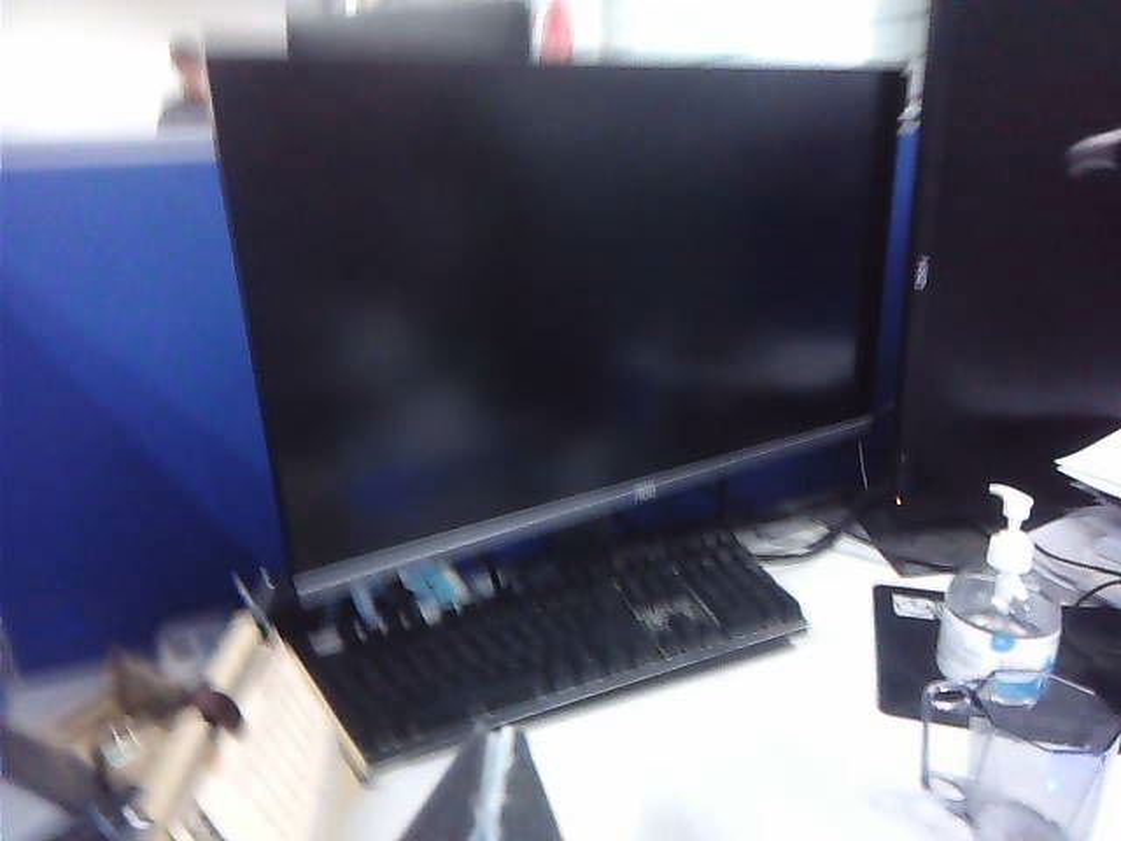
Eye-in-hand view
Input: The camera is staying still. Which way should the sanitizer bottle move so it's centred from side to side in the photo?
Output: Left.
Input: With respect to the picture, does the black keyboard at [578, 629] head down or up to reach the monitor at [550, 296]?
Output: Up.
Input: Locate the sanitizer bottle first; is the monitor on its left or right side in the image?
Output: Left.
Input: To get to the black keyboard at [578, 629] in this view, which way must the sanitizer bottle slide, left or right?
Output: Left.
